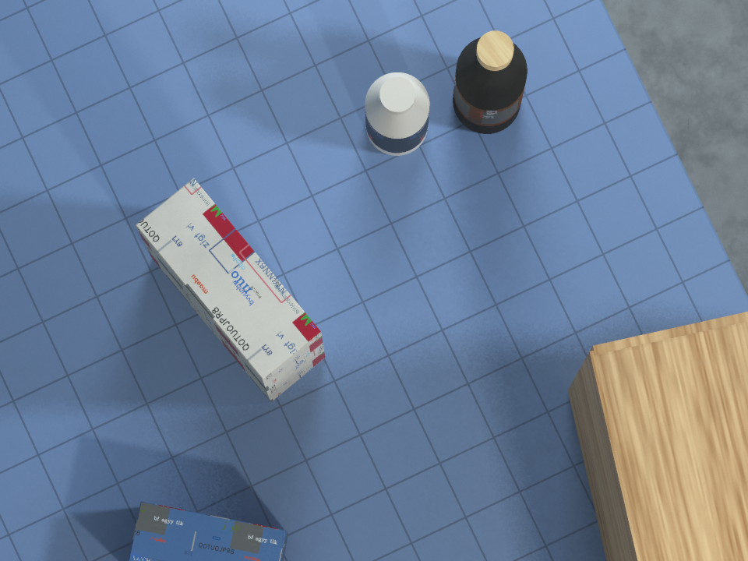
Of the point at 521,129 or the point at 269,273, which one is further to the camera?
the point at 521,129

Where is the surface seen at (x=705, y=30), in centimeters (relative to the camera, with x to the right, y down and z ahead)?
(36.2, -27.3, 368.2)

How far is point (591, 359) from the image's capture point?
8.579ft

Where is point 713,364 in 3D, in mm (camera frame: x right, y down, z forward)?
(263, 65, 2614)

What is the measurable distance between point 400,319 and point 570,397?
6.46 inches

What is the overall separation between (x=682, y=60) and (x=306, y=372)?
0.91m

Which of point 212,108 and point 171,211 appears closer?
point 171,211

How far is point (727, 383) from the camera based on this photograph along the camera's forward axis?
2.61 metres

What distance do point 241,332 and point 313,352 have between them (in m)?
0.11

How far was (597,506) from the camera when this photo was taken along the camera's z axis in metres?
2.88

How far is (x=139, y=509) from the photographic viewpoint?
9.337ft

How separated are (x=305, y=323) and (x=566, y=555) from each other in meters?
0.35

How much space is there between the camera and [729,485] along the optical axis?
2.60m

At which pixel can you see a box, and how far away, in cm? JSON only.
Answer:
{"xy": [232, 290], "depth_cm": 273.7}

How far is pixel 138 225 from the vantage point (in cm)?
274.4

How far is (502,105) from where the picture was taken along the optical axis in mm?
2828

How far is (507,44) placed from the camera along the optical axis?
2732 mm

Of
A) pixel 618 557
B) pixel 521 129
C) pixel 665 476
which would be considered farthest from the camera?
pixel 521 129
